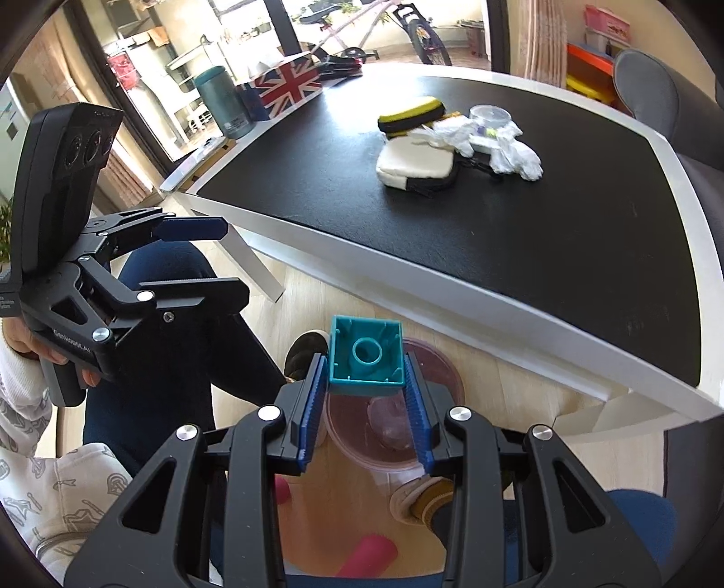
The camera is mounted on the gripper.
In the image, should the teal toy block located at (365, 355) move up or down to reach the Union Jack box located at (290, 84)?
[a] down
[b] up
b
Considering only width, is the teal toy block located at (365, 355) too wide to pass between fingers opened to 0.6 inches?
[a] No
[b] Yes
b
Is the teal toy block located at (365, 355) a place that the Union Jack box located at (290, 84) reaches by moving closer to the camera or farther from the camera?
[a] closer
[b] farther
a
